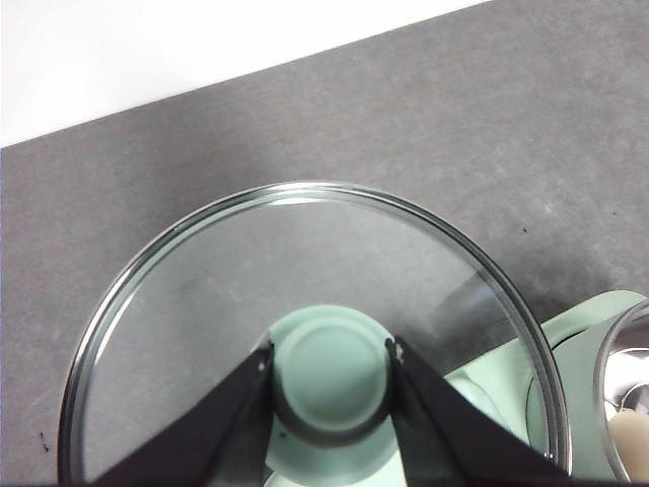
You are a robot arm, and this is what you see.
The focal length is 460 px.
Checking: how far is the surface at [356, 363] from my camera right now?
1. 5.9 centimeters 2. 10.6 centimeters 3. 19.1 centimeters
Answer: 2
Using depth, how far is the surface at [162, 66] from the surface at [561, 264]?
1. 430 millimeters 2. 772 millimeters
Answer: 1
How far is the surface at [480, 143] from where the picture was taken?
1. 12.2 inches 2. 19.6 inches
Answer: 2
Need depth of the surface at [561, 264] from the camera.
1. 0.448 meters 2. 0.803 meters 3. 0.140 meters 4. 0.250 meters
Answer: 1
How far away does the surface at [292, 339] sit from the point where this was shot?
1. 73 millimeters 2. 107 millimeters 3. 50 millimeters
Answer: 2
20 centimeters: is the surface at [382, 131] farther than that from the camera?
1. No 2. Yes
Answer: 2
